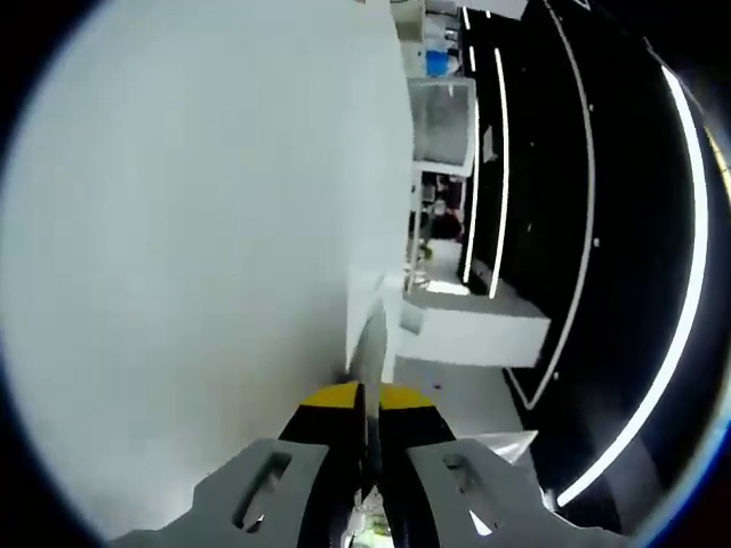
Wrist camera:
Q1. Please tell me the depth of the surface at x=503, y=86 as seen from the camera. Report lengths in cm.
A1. About 328 centimeters from the camera.

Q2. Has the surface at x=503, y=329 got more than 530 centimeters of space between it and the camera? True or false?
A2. False

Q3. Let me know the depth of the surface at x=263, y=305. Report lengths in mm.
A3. Around 87 millimeters.

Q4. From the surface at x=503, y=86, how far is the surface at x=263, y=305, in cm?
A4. Best guess: 575 centimeters.

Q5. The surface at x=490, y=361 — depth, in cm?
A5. It's about 258 centimeters away.

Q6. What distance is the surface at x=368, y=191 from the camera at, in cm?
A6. I'd say 23 centimeters.

